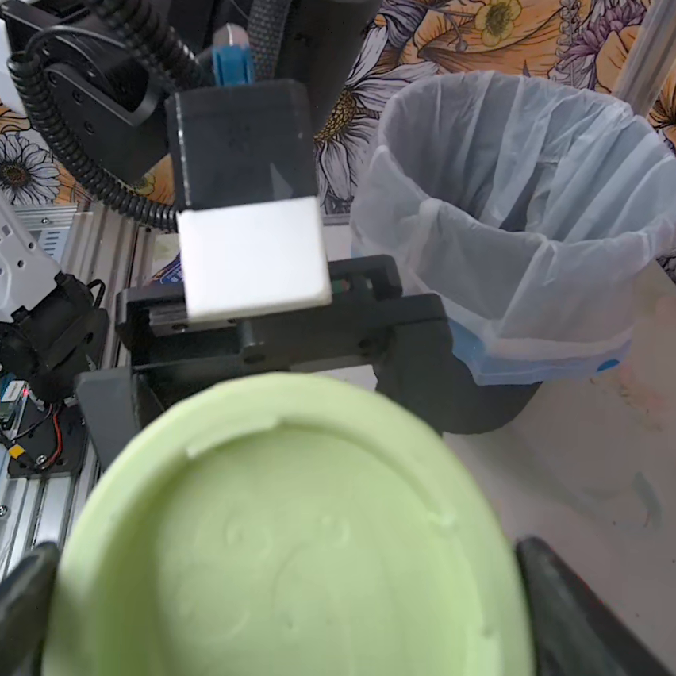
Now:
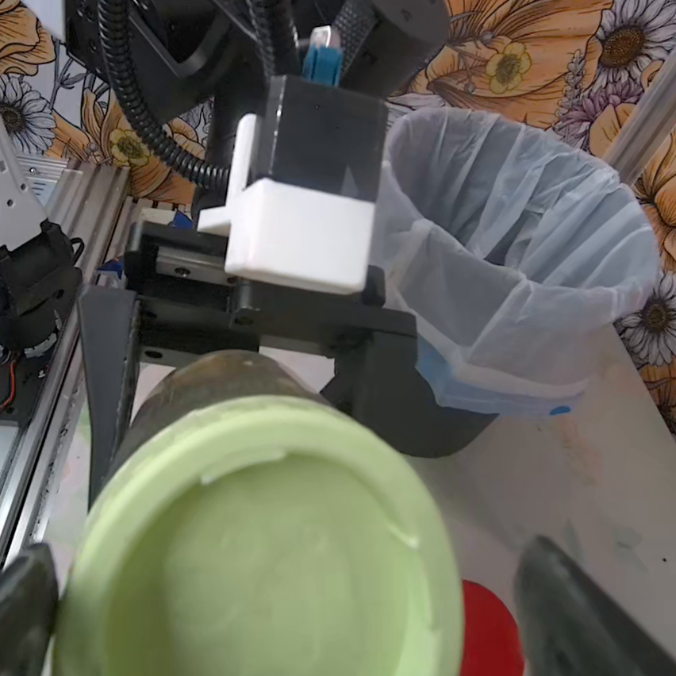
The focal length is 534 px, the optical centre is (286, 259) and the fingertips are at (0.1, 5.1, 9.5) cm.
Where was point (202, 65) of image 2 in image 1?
[154, 108]
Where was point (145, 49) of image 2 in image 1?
[94, 107]
